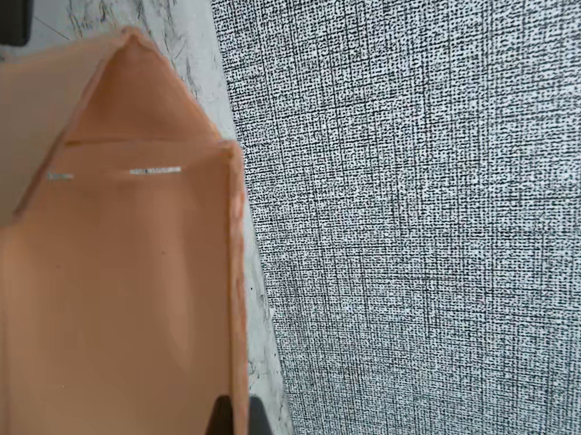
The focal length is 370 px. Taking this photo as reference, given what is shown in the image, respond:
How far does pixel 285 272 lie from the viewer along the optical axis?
0.482 meters

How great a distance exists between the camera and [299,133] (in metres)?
0.420

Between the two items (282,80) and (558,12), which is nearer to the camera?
(558,12)

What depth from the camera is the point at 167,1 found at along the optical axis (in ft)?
0.934

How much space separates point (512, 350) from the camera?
44.5 centimetres

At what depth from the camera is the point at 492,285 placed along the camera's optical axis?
16.74 inches

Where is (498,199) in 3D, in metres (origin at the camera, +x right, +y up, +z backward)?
(0.201, 0.017, -0.395)

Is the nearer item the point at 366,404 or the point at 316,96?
the point at 316,96

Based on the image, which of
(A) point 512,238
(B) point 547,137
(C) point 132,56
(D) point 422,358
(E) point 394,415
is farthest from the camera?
(E) point 394,415

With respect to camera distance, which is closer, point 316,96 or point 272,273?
point 316,96

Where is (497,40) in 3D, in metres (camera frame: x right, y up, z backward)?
(0.178, 0.146, -0.349)

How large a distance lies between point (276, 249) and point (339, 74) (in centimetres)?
20.8

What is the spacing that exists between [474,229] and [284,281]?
0.222 metres

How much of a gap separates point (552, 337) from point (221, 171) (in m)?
0.454

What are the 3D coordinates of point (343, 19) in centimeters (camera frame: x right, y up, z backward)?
(4.9, 18.4, -37.2)

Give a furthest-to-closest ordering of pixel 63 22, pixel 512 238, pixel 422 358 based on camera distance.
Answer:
1. pixel 422 358
2. pixel 512 238
3. pixel 63 22

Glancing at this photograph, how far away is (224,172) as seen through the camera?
0.098m

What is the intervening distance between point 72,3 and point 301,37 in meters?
0.238

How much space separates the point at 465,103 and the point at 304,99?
0.154 m

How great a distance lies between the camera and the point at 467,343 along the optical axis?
45.7cm

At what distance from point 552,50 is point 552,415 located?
363 millimetres

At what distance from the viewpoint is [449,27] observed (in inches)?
13.95

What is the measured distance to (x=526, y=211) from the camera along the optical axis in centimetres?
39.2
